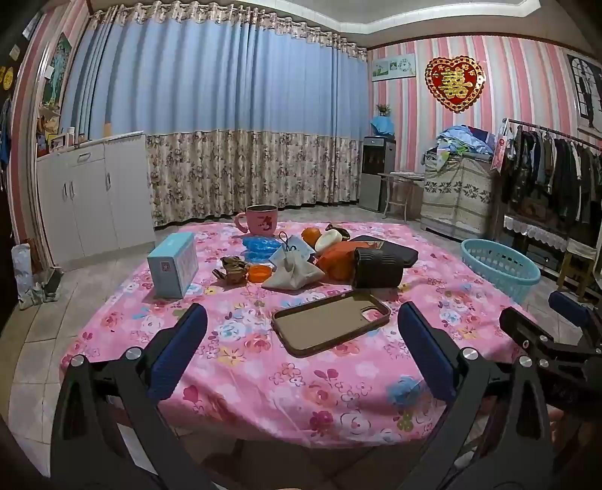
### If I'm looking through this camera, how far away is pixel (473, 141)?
167 cm.

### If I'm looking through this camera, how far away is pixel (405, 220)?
265 cm.

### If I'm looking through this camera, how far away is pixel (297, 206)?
307 cm.

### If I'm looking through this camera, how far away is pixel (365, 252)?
34 cm.

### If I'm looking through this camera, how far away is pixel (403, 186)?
280 cm.

